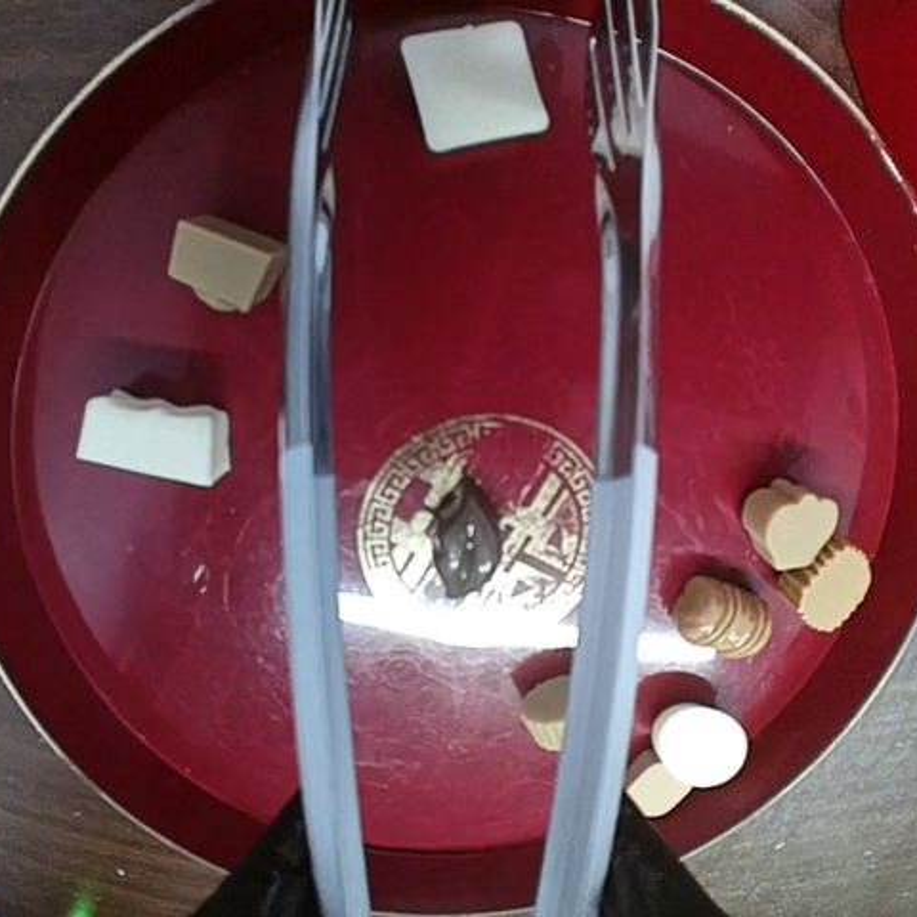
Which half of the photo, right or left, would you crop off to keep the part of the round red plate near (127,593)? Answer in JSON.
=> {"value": "right"}
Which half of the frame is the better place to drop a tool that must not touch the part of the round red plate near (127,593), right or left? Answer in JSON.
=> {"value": "right"}
